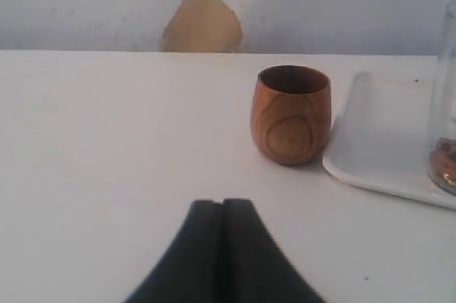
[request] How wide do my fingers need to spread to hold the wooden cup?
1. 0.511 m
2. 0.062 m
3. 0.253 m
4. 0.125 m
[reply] 2
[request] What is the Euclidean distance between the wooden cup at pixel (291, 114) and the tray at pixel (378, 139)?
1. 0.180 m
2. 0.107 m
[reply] 2
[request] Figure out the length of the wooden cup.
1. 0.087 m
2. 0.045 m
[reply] 1
